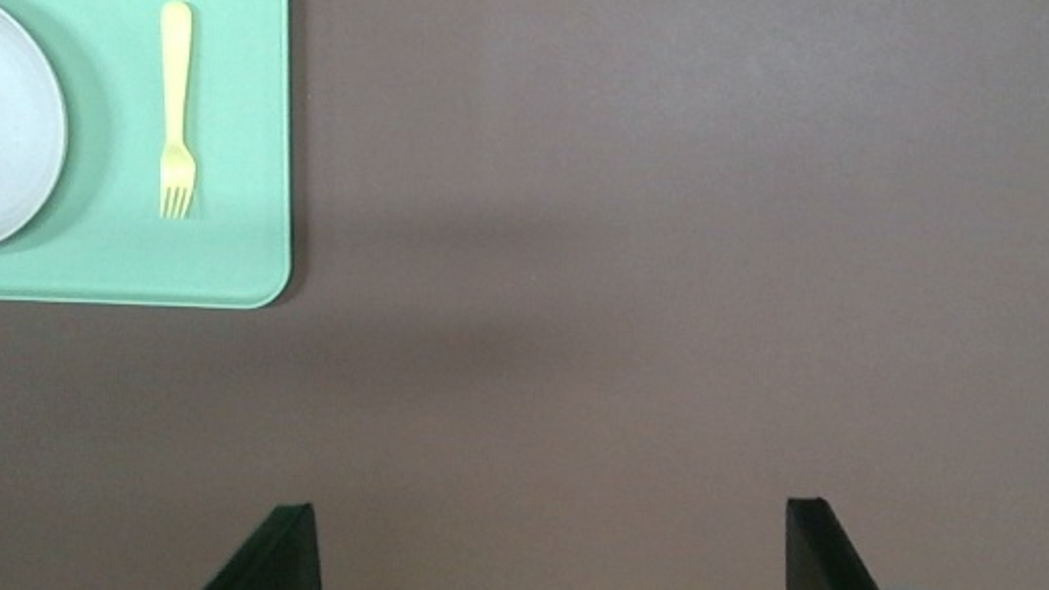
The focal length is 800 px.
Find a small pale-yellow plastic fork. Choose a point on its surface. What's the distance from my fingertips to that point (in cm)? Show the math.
Where the fingertips would meet: pixel (553, 512), depth ≈ 16.4 cm
Small pale-yellow plastic fork: pixel (177, 19), depth ≈ 57.5 cm
Ahead = object depth − fingertip depth = 57.5 − 16.4 = 41.1 cm
Right of the fingertips ≈ -30.1 cm
Down from the fingertips ≈ -20.8 cm
Distance = √(ahead² + right² + down²) = √(41.1² + (-30.1)² + (-20.8)²) = 55.0 cm
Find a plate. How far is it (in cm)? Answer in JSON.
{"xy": [5, 107], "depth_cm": 58.5}
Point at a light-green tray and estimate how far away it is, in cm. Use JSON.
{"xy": [99, 245], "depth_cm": 60.0}
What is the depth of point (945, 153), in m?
0.591
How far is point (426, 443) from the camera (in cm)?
62.1
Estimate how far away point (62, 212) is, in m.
0.597
